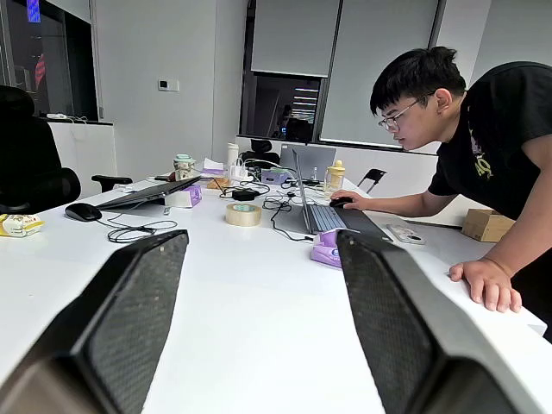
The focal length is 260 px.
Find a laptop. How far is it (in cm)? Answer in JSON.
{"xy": [321, 217], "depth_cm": 88.8}
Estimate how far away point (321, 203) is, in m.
1.135
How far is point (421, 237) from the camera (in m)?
0.819
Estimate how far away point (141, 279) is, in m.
0.069
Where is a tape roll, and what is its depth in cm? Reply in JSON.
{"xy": [240, 215], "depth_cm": 76.7}
